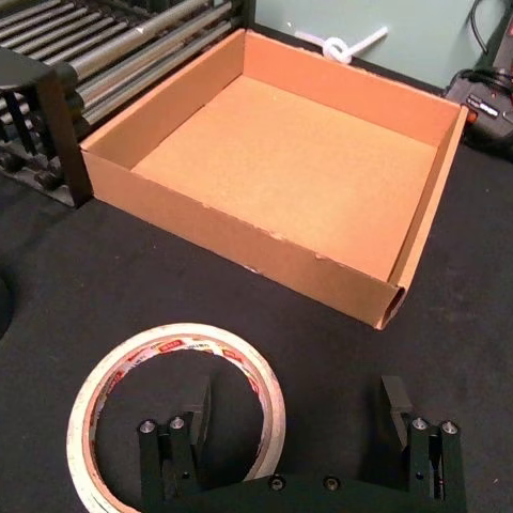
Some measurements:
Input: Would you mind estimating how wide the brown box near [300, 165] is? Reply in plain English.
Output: Approximately 200 mm.
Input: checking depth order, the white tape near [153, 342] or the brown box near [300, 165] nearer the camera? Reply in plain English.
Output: The white tape is nearer the lens.
